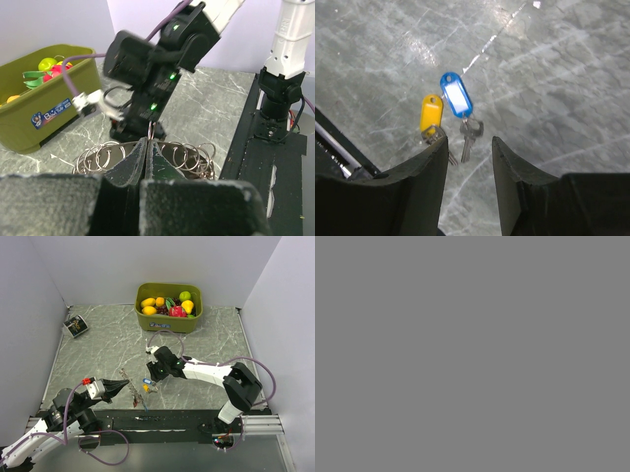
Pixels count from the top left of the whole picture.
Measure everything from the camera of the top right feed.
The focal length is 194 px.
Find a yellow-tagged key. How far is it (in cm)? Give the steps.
Position in the image: (431, 112)
Endpoints: (430, 125), (433, 94)
Size in pixels = √((433 − 430)² + (125 − 94)²) = 31 px
Real size ≈ 3.5 cm
Depth = focal length × real size ÷ size in pixels = 194 × 3.5 ÷ 31 = 21.9 cm
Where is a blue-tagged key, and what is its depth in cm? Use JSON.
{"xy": [456, 95], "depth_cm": 19.7}
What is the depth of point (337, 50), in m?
0.219
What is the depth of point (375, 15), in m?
0.199
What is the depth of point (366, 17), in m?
0.202
